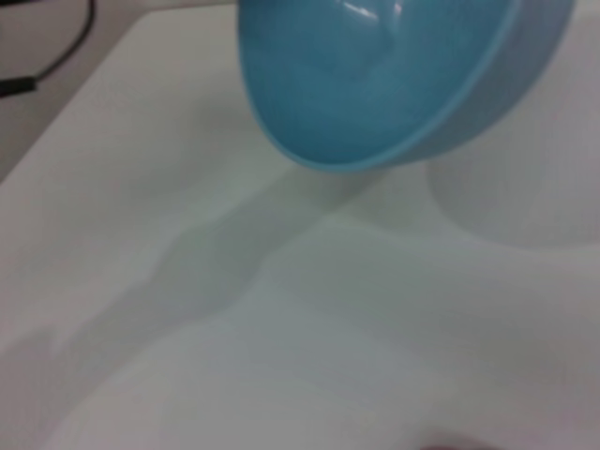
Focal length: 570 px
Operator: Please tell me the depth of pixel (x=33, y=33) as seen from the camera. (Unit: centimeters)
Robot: Maybe 81.8 centimeters.
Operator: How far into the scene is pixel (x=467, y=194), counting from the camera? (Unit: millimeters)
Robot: The camera is 329 millimeters from pixel (x=467, y=194).
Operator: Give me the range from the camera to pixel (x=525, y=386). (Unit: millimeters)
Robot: Around 258 millimeters.
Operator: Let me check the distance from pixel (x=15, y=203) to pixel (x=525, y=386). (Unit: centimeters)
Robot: The distance is about 51.8 centimeters.
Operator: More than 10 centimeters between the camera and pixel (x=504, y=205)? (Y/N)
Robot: Y
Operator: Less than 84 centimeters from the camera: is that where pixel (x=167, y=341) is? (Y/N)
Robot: Y
